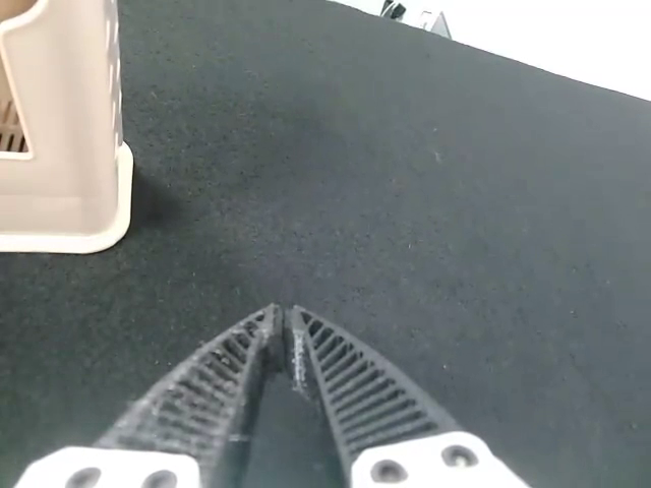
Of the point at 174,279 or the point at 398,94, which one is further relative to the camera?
the point at 398,94

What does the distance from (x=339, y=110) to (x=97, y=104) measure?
17.5 cm

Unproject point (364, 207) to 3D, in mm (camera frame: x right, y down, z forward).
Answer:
(25, -17, 255)

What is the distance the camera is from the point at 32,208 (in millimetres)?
175

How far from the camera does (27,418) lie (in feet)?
0.525

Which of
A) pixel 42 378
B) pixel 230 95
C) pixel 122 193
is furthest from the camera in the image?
pixel 230 95

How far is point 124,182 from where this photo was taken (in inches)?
8.67

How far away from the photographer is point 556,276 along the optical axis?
0.267m

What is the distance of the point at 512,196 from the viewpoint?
0.972 feet

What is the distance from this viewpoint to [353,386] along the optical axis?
0.315 ft

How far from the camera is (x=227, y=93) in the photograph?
0.276m

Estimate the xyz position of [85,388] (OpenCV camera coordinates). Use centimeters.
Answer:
(-8.6, 5.5, 17.0)

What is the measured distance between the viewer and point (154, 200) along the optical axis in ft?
0.726

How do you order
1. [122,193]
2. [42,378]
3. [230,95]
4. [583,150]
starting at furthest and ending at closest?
1. [583,150]
2. [230,95]
3. [122,193]
4. [42,378]

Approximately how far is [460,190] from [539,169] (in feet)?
0.260

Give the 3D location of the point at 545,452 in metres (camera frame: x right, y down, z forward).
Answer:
(0.100, 0.095, 0.205)

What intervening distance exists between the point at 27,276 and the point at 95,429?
6.8 centimetres

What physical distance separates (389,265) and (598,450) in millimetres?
128

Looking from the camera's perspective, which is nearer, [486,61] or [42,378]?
[42,378]

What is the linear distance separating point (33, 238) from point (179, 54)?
0.495 feet

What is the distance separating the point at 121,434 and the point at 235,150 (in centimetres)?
18.9

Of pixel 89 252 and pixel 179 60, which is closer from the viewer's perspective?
pixel 89 252

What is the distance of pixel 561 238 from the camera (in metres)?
0.287
